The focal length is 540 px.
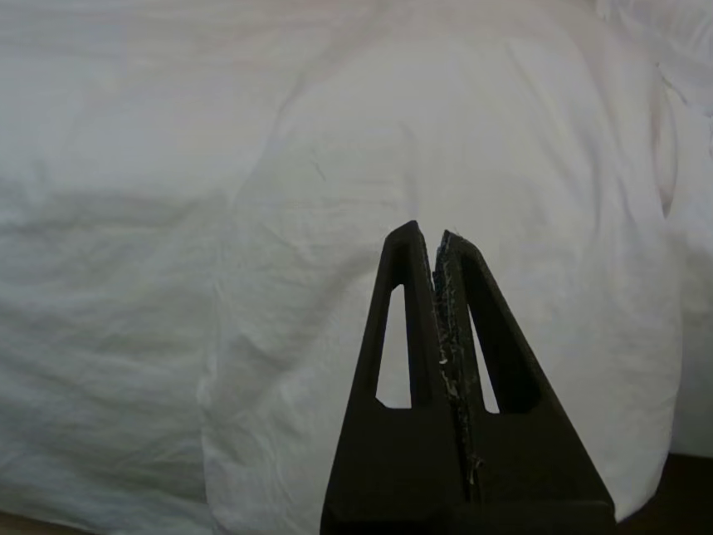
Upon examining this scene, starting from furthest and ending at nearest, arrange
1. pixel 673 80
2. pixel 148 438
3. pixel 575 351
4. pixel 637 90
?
pixel 673 80 > pixel 148 438 > pixel 637 90 > pixel 575 351

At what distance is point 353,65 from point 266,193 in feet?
0.46

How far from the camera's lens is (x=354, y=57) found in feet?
1.52

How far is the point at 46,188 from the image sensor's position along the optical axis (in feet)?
1.59

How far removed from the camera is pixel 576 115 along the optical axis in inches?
15.01

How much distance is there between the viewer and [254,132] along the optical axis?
481 mm

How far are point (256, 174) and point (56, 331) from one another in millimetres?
253

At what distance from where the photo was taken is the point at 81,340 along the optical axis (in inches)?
19.65

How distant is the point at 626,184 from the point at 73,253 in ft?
1.48

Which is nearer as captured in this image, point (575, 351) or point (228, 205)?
point (575, 351)

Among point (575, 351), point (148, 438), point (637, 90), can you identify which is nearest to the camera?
point (575, 351)

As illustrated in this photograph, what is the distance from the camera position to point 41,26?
0.78m

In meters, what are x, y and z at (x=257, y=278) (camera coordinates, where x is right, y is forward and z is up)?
(-0.073, 0.402, -0.008)

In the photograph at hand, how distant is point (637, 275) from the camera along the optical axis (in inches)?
12.54

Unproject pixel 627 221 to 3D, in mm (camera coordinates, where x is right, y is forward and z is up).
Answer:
(170, 322, 29)

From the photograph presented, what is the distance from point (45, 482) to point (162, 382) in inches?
7.78

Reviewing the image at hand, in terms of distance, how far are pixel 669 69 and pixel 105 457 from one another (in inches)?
32.71

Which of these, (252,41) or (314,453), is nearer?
(314,453)

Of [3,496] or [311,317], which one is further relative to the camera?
[3,496]

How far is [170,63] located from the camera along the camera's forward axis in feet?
2.09

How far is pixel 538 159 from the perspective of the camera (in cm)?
36.7

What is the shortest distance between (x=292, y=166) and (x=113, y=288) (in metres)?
0.21

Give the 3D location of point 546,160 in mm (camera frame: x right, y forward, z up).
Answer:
(133, 365, 75)
